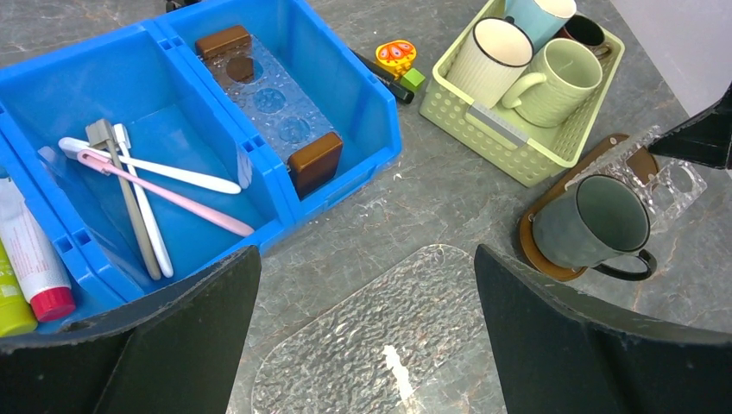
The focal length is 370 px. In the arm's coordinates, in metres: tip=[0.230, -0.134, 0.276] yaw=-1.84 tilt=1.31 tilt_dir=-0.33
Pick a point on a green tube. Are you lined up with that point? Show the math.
Green tube: pixel (19, 323)
Going straight down, the gripper lands at: (316, 329)
Offset right in the image: about -0.252 m
Offset up in the image: about -0.001 m
Image right, in the arm's axes = (cos(yaw), sin(yaw)) = (cos(-1.84), sin(-1.84)) = (-0.266, -0.964)
Image up, in the arm's axes = (-sin(yaw), cos(yaw)) = (0.964, -0.266)
Move = offset right * image right + offset up * image up = -0.252 * (-0.266, -0.964) + (-0.001) * (0.964, -0.266) = (0.066, 0.243) m
Target = tip + move = (0.230, -0.134) + (0.066, 0.243) = (0.296, 0.109) m
Distance to move = sqrt(0.066^2 + 0.243^2) = 0.252 m
Lined up (within 0.02 m)? 0.252 >= 0.02, so no
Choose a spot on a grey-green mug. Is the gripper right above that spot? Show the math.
Grey-green mug: pixel (572, 236)
Going straight down, the gripper lands at: (316, 329)
Offset right in the image: about 0.259 m
Offset up in the image: about 0.087 m
Image right, in the arm's axes = (cos(yaw), sin(yaw)) = (cos(-1.84), sin(-1.84)) = (-0.266, -0.964)
Image up, in the arm's axes = (-sin(yaw), cos(yaw)) = (0.964, -0.266)
Move = offset right * image right + offset up * image up = 0.259 * (-0.266, -0.964) + 0.087 * (0.964, -0.266) = (0.015, -0.273) m
Target = tip + move = (0.230, -0.134) + (0.015, -0.273) = (0.245, -0.407) m
Distance to move = sqrt(0.015^2 + (-0.273)^2) = 0.273 m
Lined up (within 0.02 m)? 0.273 >= 0.02, so no
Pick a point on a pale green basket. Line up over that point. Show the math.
Pale green basket: pixel (532, 161)
Going straight down, the gripper lands at: (316, 329)
Offset right in the image: about 0.256 m
Offset up in the image: about 0.199 m
Image right, in the arm's axes = (cos(yaw), sin(yaw)) = (cos(-1.84), sin(-1.84)) = (-0.266, -0.964)
Image up, in the arm's axes = (-sin(yaw), cos(yaw)) = (0.964, -0.266)
Move = offset right * image right + offset up * image up = 0.256 * (-0.266, -0.964) + 0.199 * (0.964, -0.266) = (0.124, -0.300) m
Target = tip + move = (0.230, -0.134) + (0.124, -0.300) = (0.354, -0.434) m
Distance to move = sqrt(0.124^2 + (-0.300)^2) = 0.325 m
Lined up before the move (within 0.02 m)? 0.325 >= 0.02, so no
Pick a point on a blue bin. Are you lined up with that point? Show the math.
Blue bin: pixel (130, 78)
Going straight down, the gripper lands at: (316, 329)
Offset right in the image: about -0.208 m
Offset up in the image: about 0.237 m
Image right, in the arm's axes = (cos(yaw), sin(yaw)) = (cos(-1.84), sin(-1.84)) = (-0.266, -0.964)
Image up, in the arm's axes = (-sin(yaw), cos(yaw)) = (0.964, -0.266)
Move = offset right * image right + offset up * image up = -0.208 * (-0.266, -0.964) + 0.237 * (0.964, -0.266) = (0.284, 0.137) m
Target = tip + move = (0.230, -0.134) + (0.284, 0.137) = (0.514, 0.003) m
Distance to move = sqrt(0.284^2 + 0.137^2) = 0.315 m
Lined up (within 0.02 m)? 0.315 >= 0.02, so no
